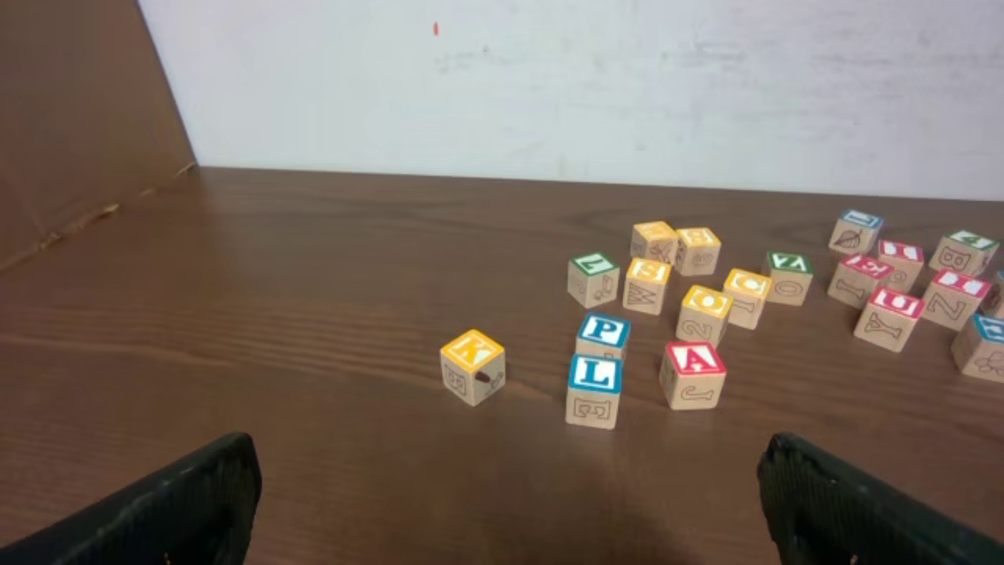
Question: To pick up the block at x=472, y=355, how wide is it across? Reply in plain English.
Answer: Approximately 4.5 centimeters.

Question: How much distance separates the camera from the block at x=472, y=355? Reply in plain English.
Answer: The block at x=472, y=355 sits about 31.4 centimeters away.

